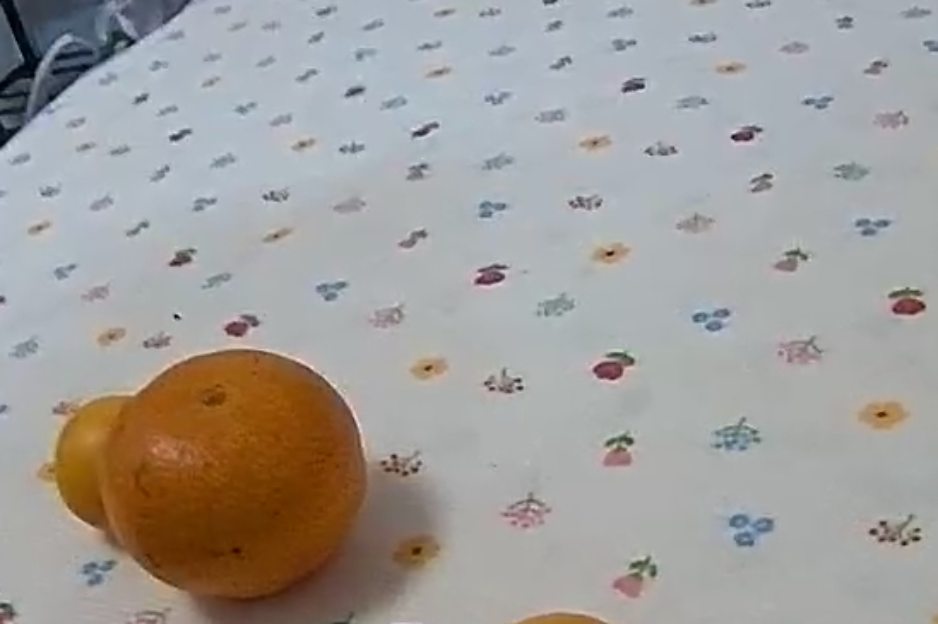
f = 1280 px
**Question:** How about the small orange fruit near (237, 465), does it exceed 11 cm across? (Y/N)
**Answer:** N

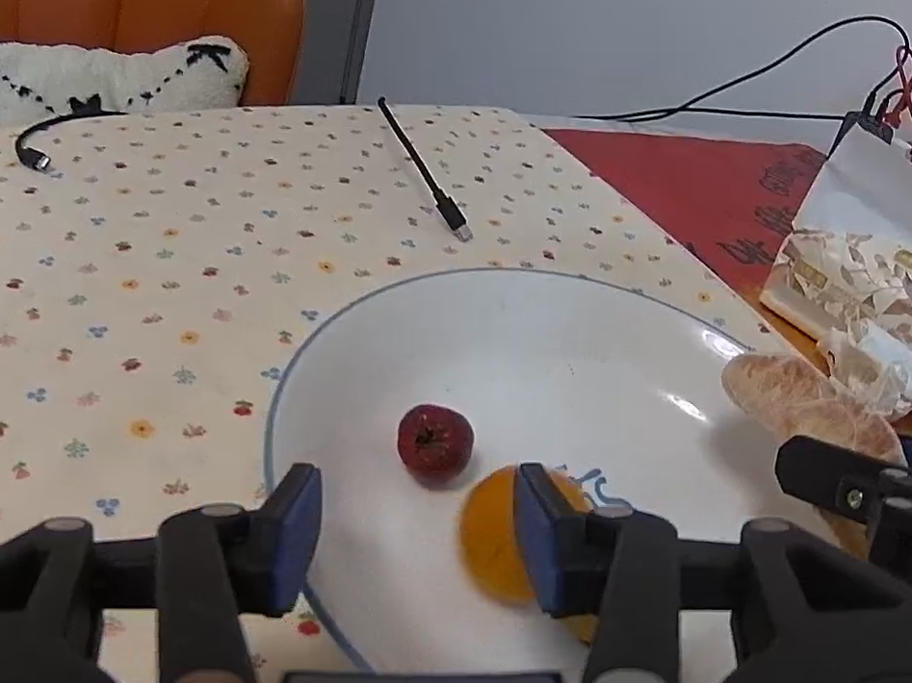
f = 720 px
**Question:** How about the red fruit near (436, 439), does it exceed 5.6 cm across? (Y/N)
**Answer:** N

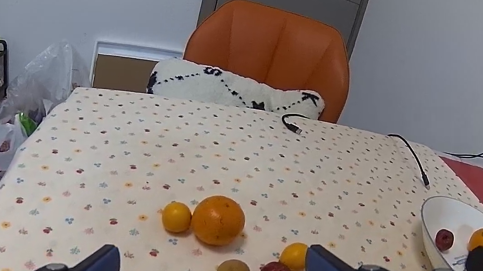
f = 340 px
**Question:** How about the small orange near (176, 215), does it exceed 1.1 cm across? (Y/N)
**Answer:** Y

